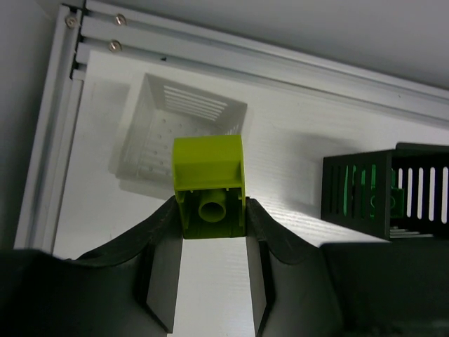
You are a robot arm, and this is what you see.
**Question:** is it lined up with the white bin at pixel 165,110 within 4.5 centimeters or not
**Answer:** no

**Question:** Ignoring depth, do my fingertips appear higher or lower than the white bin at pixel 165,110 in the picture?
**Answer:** In the picture, the fingertips appear lower than the white bin at pixel 165,110.

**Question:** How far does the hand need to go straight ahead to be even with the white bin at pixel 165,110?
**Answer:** About 147 millimeters along the axis.

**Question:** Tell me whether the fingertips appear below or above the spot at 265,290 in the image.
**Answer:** The fingertips appear above the spot at 265,290 in the image.

